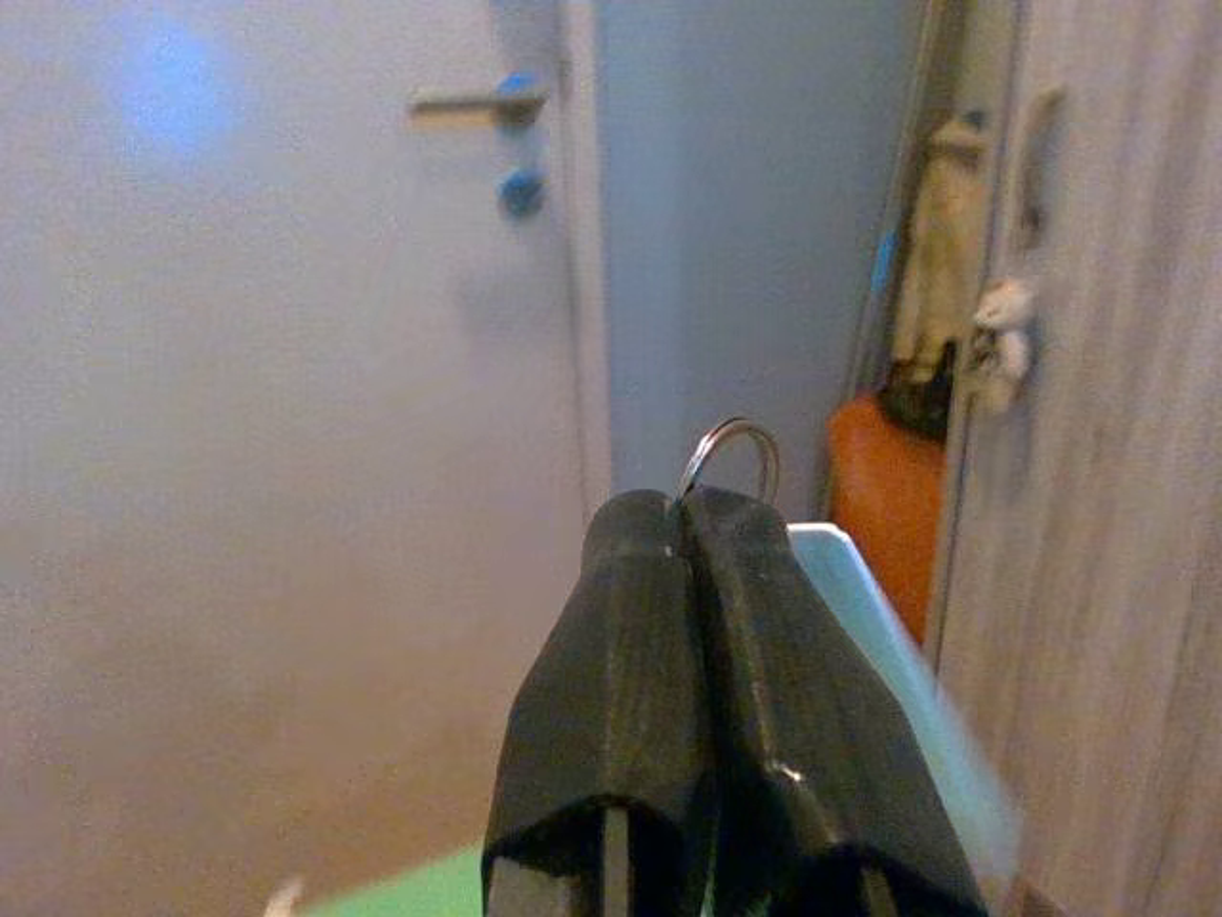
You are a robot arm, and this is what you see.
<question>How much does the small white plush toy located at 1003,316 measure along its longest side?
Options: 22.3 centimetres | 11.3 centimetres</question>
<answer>11.3 centimetres</answer>
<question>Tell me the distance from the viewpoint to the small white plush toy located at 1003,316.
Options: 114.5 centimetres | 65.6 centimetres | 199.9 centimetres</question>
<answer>65.6 centimetres</answer>
